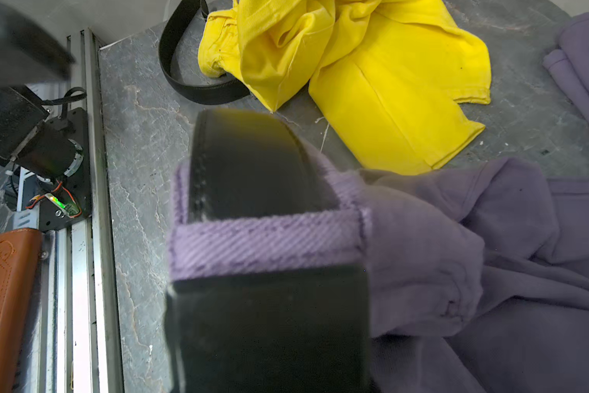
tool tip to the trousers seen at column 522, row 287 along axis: 11.0 cm
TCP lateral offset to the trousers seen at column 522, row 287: 21.3 cm to the right
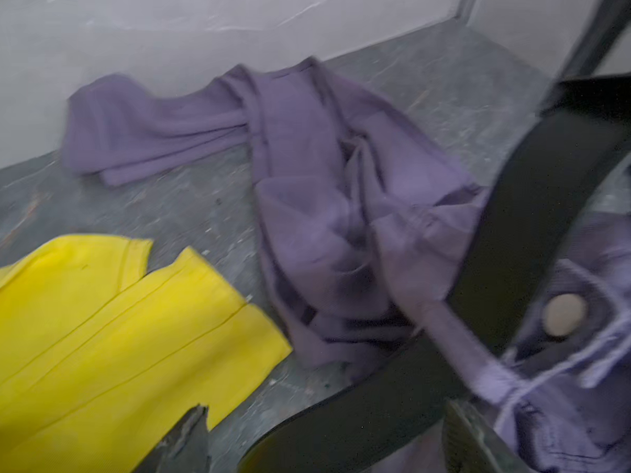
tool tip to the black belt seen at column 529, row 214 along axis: 4.9 cm
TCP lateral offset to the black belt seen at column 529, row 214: 7.0 cm to the right
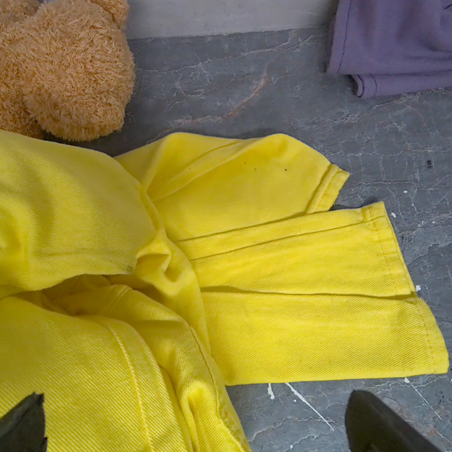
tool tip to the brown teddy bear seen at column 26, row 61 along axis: 26.3 cm
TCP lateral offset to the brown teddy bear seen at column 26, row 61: 15.9 cm to the left
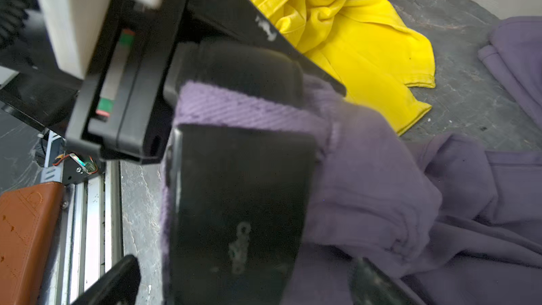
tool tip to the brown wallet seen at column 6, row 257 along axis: 14.2 cm
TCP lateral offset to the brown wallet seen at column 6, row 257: 32.9 cm to the left
